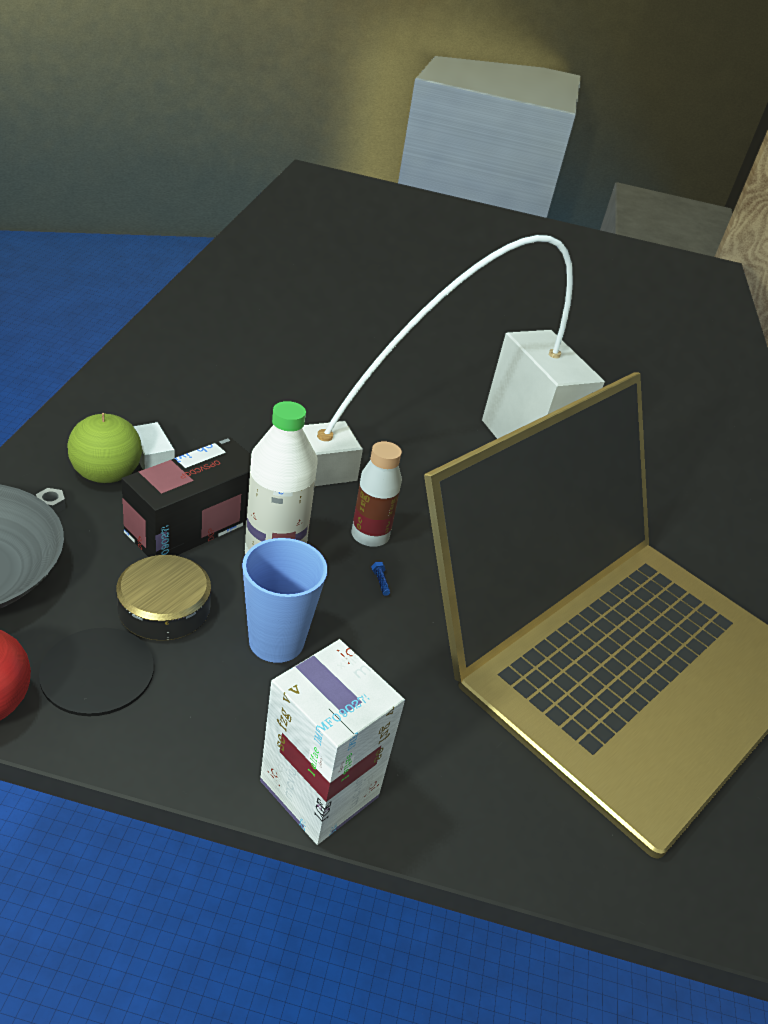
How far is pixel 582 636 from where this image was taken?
0.855 m

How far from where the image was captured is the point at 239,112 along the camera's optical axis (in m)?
3.198

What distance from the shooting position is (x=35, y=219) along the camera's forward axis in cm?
324.1

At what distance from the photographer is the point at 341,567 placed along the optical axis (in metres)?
0.896

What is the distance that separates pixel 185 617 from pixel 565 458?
394 millimetres

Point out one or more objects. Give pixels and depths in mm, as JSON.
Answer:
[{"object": "box", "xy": [328, 738], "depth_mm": 579}, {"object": "bottle", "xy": [281, 479], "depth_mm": 798}]

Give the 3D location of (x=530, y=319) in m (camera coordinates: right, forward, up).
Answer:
(0.243, 1.422, 0.320)

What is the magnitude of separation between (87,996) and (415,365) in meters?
1.075

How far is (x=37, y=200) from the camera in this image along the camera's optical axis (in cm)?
319.9

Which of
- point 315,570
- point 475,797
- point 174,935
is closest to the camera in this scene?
point 475,797

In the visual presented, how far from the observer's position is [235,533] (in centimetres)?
91.0

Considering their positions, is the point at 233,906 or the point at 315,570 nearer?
the point at 315,570

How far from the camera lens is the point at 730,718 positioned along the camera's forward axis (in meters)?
0.804

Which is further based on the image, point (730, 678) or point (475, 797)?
point (730, 678)

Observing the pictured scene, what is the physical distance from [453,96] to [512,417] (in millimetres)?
2295

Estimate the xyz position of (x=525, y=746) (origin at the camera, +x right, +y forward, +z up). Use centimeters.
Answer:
(12.5, 75.5, -20.7)

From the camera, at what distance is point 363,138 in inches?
133.53

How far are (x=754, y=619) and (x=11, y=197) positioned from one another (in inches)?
123.58
